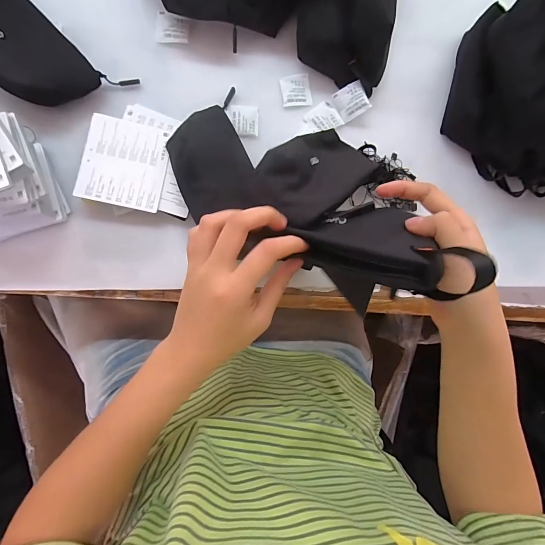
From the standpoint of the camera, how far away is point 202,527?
223 millimetres

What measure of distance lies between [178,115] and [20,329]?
1.418ft

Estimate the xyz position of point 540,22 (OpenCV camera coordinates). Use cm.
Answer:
(29.7, -27.8, 36.8)

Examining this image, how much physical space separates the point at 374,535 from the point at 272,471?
9.6 centimetres

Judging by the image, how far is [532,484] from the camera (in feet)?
0.979

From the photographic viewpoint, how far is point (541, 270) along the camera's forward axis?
464mm

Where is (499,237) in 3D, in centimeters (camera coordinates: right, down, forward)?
(31.9, -4.9, 46.4)

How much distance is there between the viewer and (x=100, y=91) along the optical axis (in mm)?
392

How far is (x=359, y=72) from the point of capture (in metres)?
0.413

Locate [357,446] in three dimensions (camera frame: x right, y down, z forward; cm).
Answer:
(8.4, 17.3, 32.9)

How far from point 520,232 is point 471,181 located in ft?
0.321

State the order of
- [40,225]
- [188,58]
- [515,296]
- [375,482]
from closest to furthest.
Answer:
[375,482], [40,225], [188,58], [515,296]

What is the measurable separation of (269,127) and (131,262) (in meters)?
0.240

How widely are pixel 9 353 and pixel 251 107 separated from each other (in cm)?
52.7

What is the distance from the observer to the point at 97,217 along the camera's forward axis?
38.9 centimetres

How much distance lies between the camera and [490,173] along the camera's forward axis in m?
0.451

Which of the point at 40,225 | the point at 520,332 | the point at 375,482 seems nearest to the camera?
the point at 375,482

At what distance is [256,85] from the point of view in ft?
1.387

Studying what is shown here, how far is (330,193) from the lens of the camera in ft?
1.008

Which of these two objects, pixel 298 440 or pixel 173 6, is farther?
pixel 173 6

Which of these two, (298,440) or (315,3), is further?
(315,3)

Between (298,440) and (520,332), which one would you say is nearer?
(298,440)

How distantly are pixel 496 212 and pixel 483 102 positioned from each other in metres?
0.145
